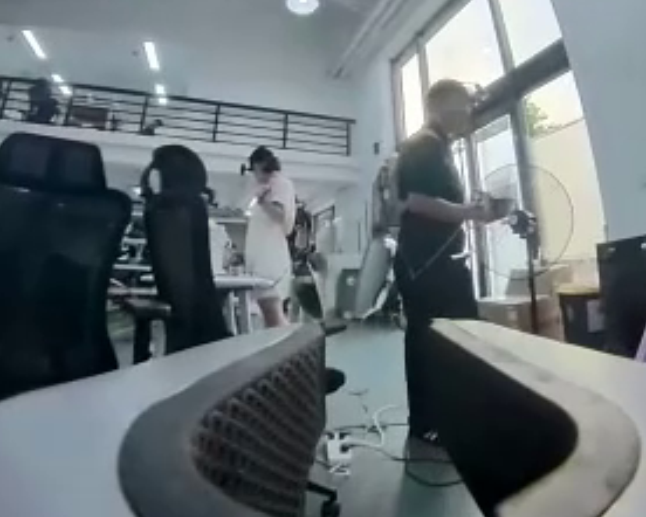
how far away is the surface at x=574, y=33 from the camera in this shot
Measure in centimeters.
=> 218.8
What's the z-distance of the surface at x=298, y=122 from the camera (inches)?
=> 264.9
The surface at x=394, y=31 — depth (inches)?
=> 201.5
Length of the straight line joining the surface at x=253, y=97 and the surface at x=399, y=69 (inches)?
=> 115.1
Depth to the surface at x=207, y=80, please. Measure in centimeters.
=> 619.2
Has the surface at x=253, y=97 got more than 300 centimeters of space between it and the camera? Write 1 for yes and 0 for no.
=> 1
